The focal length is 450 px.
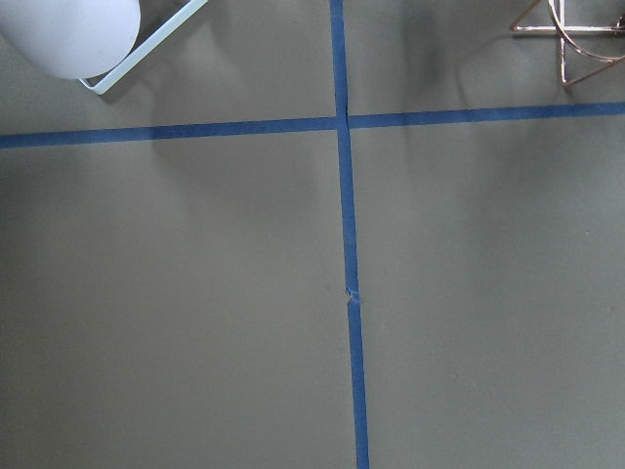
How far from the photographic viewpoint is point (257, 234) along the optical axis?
35.2cm

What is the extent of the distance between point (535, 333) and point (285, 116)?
261 mm

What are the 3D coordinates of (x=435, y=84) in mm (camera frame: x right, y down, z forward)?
(95, -118, 352)

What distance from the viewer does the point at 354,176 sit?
0.352 m

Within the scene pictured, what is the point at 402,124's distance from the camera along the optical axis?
1.156 feet

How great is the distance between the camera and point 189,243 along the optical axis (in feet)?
1.149

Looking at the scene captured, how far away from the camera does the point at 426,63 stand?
35.1 cm

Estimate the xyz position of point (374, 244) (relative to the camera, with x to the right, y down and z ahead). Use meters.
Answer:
(0.048, 0.006, 0.355)

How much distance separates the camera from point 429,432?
361 mm

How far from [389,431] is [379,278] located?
0.399 feet

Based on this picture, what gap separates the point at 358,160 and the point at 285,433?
0.221 meters

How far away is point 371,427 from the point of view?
360mm

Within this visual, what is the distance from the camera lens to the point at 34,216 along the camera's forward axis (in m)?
0.346

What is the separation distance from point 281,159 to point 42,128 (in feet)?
0.599

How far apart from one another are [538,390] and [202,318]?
27.3cm

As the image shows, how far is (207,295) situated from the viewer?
1.155ft

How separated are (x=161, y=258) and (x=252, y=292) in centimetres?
7.5

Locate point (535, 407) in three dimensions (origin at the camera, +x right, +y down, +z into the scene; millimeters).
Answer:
(179, 137, 363)
